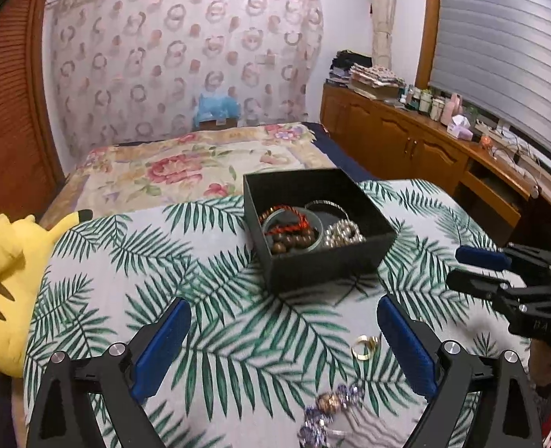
Prompt: I'd like to know the distance between the point at column 340, row 55 and the palm-leaf cloth at pixel column 223, row 263. (in m) Round it. Format: JSON
Response: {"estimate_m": 2.2}

Prompt: How far does the floral bedspread at pixel column 191, row 168 lie from the point of view of this shot? (in m) Round it. Format: JSON
Response: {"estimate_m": 1.0}

Prompt: Find the distance between the point at column 340, row 55 and the camera. (in m) Round it. Format: JSON
Response: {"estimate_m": 1.7}

Prompt: What's the range from the camera to the point at column 335, row 63? (in m) Round it. Format: JSON
Response: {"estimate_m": 1.8}

